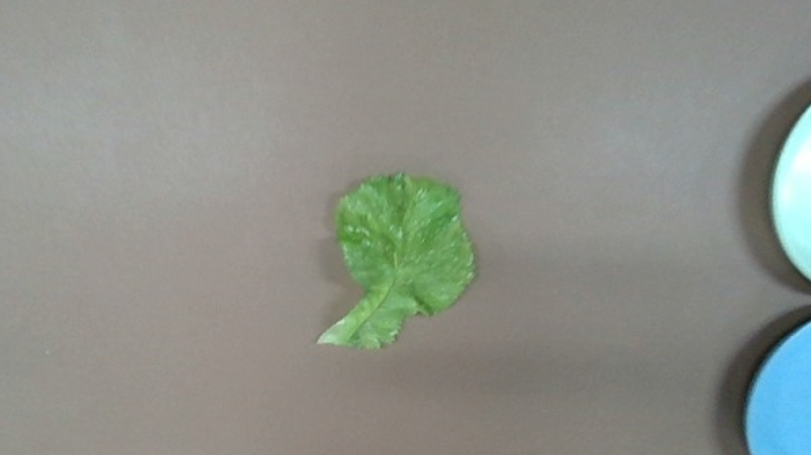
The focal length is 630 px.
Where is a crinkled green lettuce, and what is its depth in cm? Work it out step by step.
Pixel: (403, 242)
Endpoints: (392, 340), (413, 179)
Span in pixels = sqrt((413 - 392)**2 + (340 - 179)**2) = 162 px
Actual span ~ 14.0 cm
Depth = focal length * actual span / span in pixels = 630 * 14.0 / 162 = 54.4 cm
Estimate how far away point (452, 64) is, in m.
0.521
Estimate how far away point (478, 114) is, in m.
0.529
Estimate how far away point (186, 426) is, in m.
0.576
